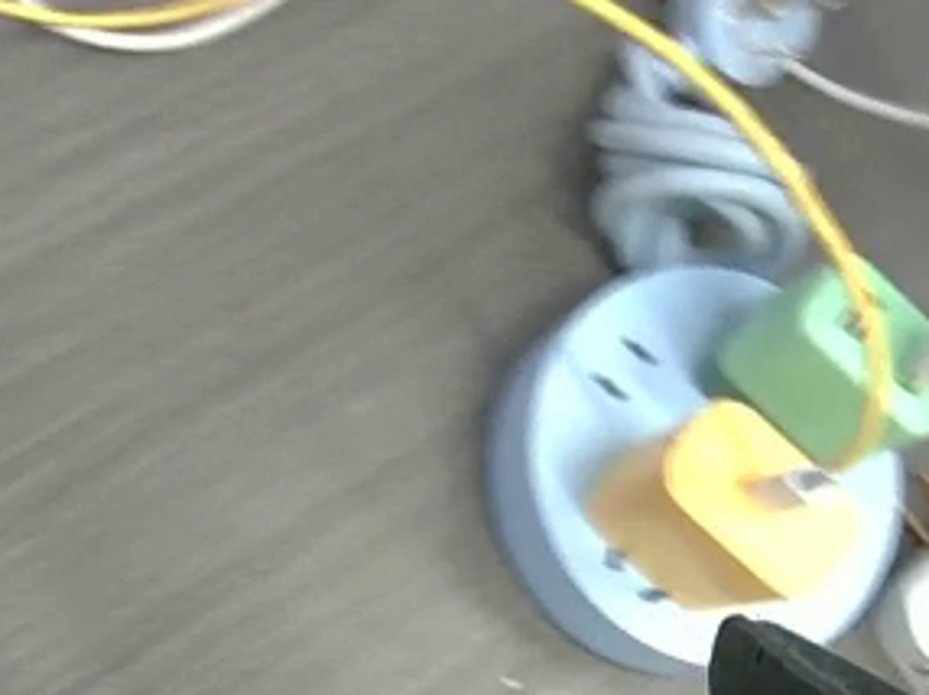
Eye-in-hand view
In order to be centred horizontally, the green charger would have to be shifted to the left.
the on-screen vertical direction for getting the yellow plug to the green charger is up
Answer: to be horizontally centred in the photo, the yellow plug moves left.
